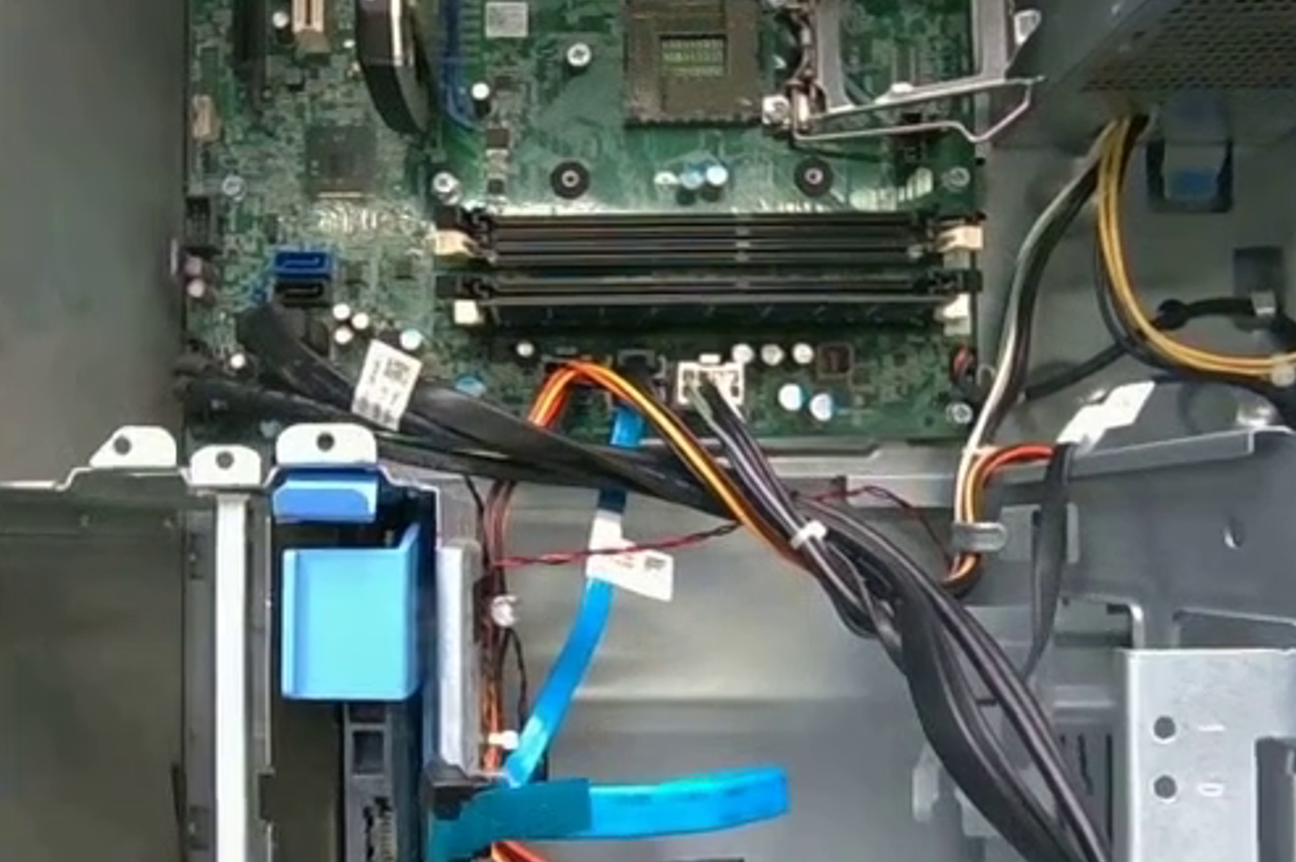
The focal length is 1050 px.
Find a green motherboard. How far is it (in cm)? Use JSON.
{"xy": [605, 43], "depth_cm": 32.3}
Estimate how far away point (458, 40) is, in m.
0.320
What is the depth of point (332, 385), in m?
0.261
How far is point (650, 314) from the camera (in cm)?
30.3
